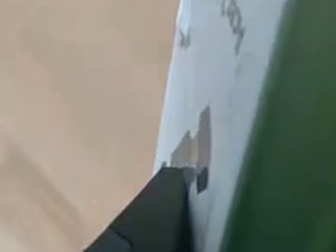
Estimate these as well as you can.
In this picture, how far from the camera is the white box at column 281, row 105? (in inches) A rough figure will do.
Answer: 2 inches.
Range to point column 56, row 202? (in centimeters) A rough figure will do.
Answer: 20 centimeters.
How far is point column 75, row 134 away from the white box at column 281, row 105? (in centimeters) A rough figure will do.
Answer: 16 centimeters.
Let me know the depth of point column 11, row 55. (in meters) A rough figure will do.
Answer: 0.21 meters.
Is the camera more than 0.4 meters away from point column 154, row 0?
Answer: Nope.
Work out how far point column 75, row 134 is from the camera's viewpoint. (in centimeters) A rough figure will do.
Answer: 20 centimeters.
